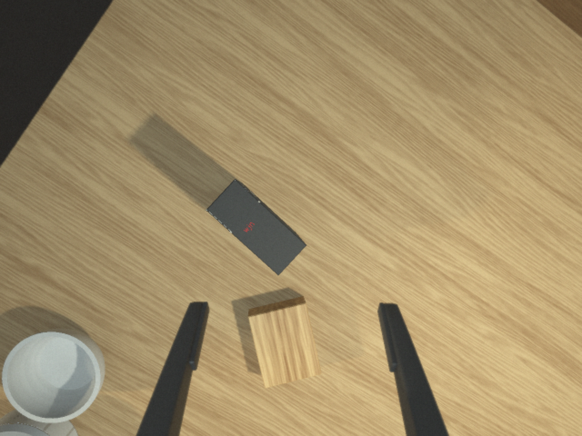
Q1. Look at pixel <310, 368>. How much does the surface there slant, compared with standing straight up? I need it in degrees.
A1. 90 degrees.

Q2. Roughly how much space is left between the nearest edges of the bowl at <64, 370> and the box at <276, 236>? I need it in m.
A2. 0.163 metres.

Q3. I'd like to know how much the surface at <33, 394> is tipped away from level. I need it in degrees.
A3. 69 degrees.

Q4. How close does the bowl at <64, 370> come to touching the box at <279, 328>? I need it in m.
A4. 0.133 metres.

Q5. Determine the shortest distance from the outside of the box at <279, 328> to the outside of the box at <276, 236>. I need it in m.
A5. 0.047 metres.

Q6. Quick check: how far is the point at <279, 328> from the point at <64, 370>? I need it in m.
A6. 0.206 metres.

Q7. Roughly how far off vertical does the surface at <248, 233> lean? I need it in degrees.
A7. 90 degrees.

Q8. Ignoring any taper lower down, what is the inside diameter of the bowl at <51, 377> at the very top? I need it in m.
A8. 0.073 metres.

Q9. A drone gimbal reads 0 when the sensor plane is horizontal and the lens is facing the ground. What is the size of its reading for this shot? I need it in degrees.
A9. 6 degrees.

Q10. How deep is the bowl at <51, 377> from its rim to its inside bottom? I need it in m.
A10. 0.028 metres.

